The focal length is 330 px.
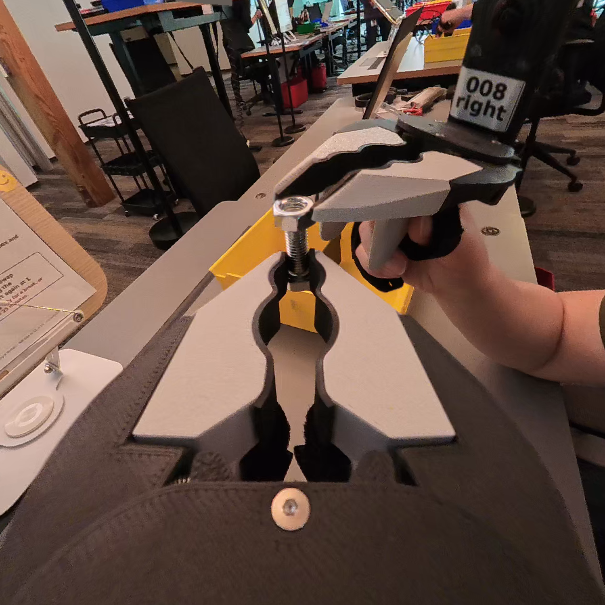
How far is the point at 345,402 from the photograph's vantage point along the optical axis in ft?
0.24

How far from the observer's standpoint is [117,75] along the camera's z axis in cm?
460.6

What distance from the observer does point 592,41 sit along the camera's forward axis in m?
1.42

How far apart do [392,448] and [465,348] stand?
45.3cm

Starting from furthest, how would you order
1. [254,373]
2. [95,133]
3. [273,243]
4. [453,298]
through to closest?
1. [95,133]
2. [273,243]
3. [453,298]
4. [254,373]

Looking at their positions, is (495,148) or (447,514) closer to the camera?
(447,514)

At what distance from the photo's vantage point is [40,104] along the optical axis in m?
2.25

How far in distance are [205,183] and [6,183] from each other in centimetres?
70.7

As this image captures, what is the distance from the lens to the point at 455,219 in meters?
0.17

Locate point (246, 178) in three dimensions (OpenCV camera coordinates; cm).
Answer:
(-21.9, -49.1, 124.8)

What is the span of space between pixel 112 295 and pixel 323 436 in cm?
210.8

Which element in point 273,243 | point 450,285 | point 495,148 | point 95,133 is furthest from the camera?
point 95,133

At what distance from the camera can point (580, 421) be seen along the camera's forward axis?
47.9cm

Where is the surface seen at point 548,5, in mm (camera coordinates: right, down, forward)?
(117, -141, 146)

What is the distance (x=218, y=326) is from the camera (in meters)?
0.09

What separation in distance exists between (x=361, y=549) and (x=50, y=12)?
602.8 centimetres

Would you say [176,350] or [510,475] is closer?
[510,475]

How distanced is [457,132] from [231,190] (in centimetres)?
107.1

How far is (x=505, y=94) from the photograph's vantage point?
0.596 feet

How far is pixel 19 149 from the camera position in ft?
12.20

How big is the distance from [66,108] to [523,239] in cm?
549.7

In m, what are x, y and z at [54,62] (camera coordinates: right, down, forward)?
(-3.098, -3.003, 3.872)

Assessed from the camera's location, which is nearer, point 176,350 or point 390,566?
point 390,566
